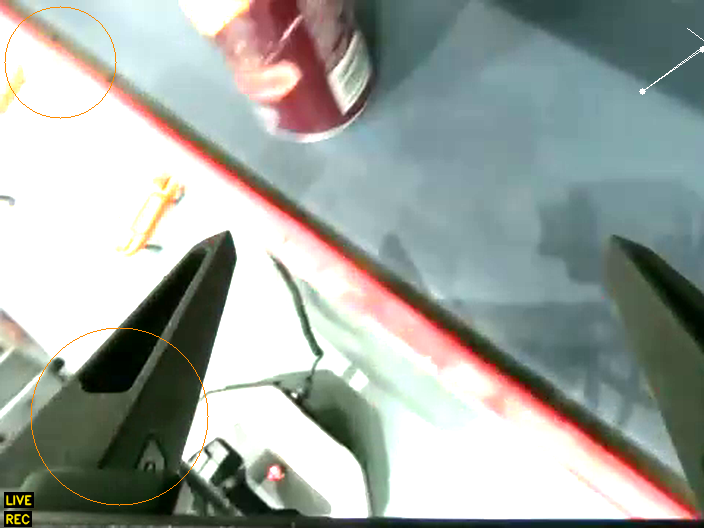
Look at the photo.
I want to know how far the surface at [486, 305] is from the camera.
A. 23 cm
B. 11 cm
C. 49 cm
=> A
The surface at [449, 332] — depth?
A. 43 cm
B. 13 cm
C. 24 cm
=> C
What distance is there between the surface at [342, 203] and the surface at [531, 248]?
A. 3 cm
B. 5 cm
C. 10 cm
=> C
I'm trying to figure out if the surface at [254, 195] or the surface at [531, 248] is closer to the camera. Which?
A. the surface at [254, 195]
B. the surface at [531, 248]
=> B
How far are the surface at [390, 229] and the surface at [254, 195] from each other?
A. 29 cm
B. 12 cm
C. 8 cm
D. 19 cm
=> C
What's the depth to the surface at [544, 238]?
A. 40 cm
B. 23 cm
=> B
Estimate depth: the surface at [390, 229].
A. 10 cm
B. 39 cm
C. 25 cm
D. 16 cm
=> C
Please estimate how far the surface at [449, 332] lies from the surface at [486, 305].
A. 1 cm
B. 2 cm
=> B
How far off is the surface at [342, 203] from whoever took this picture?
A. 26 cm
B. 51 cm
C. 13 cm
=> A
